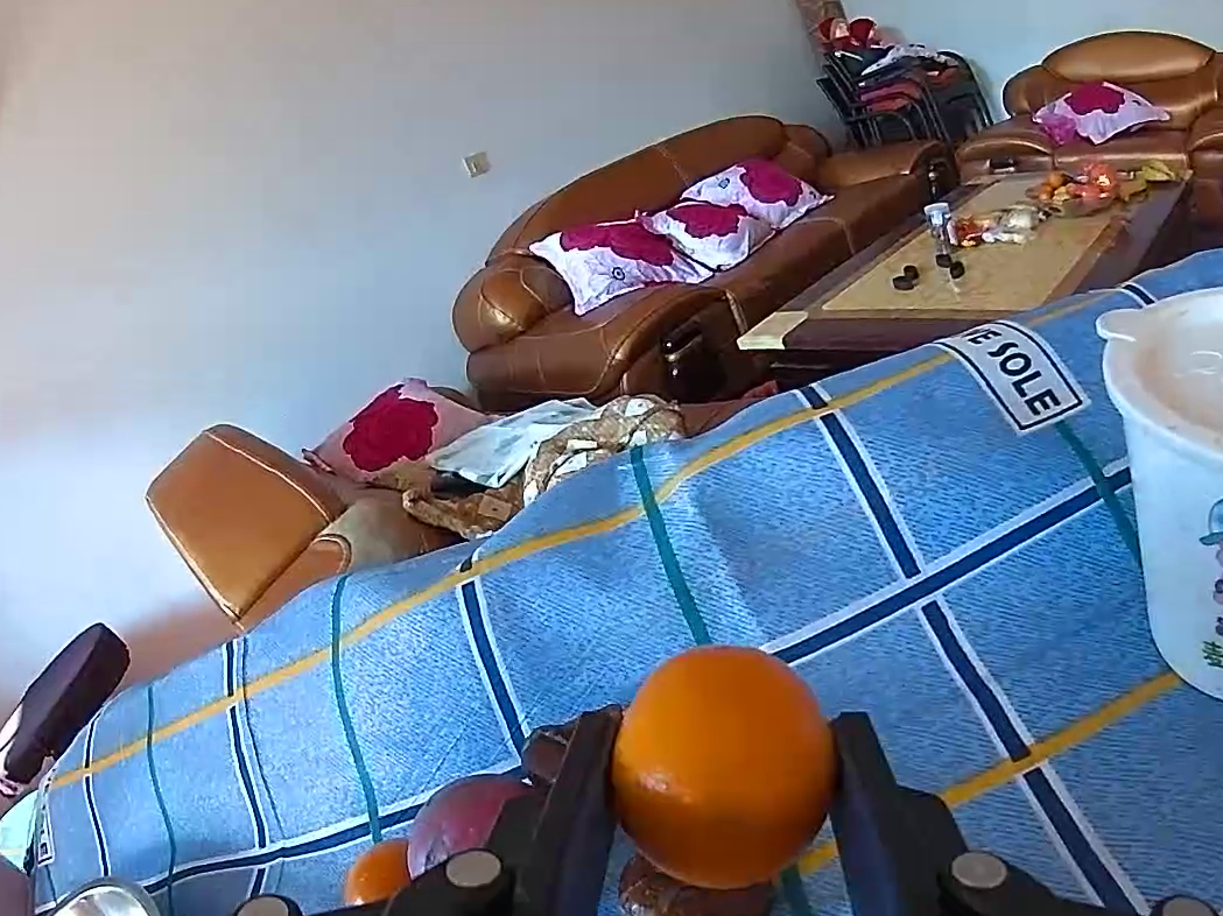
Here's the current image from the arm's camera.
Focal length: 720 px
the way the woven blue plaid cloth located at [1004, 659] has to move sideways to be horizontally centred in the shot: left.
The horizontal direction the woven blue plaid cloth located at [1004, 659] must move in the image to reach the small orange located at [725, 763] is left.
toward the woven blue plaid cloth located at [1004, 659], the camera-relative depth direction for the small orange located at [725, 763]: farther
